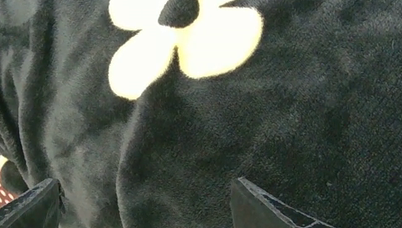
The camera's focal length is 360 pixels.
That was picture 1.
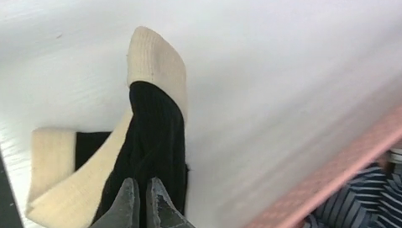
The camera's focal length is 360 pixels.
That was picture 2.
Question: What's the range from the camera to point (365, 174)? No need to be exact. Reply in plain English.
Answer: About 0.34 m.

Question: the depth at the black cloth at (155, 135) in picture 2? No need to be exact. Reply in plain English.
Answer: Around 0.16 m.

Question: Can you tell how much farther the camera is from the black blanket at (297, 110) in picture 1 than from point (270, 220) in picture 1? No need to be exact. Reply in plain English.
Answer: Close to 0.08 m.

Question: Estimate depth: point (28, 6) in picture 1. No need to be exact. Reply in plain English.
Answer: 0.25 m or so.

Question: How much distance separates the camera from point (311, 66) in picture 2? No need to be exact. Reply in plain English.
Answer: It's roughly 0.37 m from the lens.

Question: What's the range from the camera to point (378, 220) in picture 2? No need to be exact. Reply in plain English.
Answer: It's about 0.33 m away.

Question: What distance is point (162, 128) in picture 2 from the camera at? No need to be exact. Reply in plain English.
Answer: Estimated at 0.16 m.

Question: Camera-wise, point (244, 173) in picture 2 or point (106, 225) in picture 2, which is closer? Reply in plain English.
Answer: Should be point (106, 225) in picture 2.

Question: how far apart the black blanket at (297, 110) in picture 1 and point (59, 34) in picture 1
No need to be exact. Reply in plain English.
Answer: Somewhere around 0.16 m.

